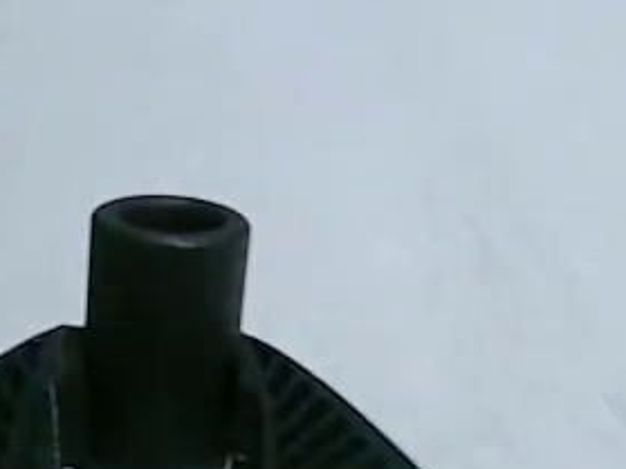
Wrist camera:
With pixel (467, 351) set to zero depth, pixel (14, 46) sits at 8.1 cm.
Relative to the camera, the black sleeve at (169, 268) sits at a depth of 11.8 cm.
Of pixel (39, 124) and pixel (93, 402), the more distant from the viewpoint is pixel (39, 124).
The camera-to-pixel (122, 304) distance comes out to 12.0 cm.
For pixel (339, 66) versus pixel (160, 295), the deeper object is pixel (339, 66).
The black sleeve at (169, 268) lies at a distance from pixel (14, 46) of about 19.0 cm.
